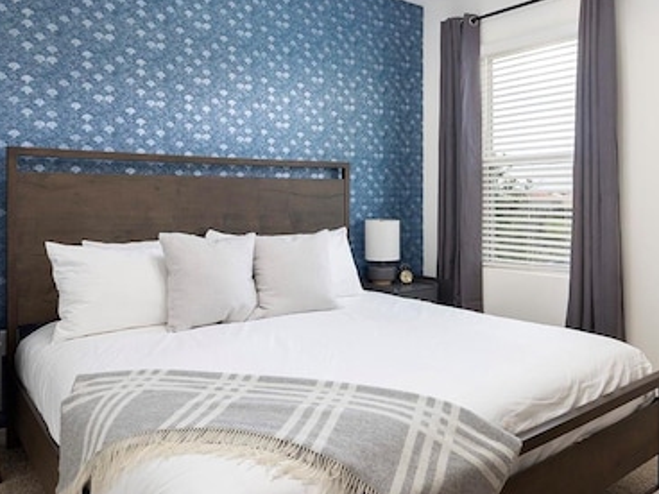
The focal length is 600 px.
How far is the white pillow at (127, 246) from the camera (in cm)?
282.0
